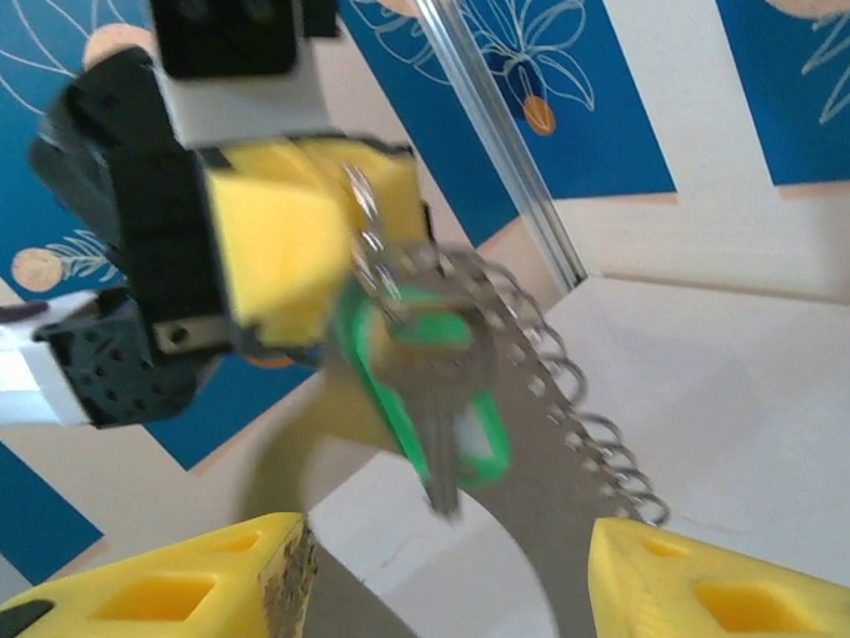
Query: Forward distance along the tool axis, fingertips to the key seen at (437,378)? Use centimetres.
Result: approximately 3.6 centimetres
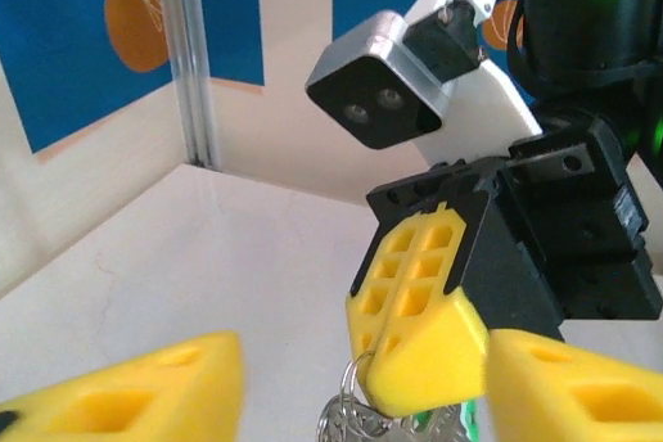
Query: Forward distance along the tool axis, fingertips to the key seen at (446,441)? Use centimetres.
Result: approximately 3.4 centimetres
